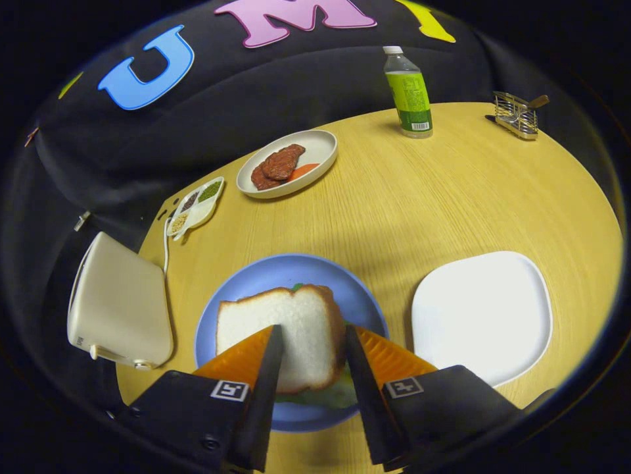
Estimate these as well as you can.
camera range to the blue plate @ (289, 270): 8.7 inches
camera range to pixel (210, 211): 14.9 inches
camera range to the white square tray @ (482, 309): 5.1 inches
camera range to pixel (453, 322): 5.3 inches
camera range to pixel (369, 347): 4.2 inches
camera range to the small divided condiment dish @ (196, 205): 16.5 inches
